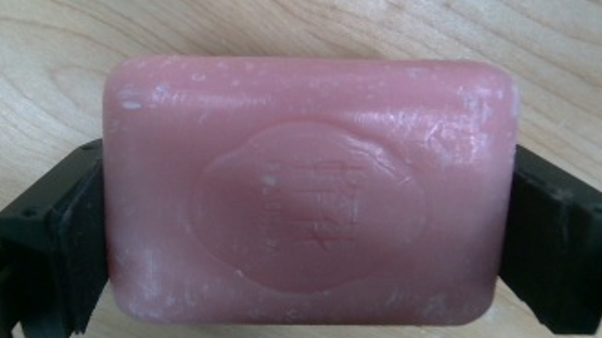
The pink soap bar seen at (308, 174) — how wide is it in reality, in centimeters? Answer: 4.7
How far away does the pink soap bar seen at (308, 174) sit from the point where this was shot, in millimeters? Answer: 67
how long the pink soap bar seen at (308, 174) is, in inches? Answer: 2.8
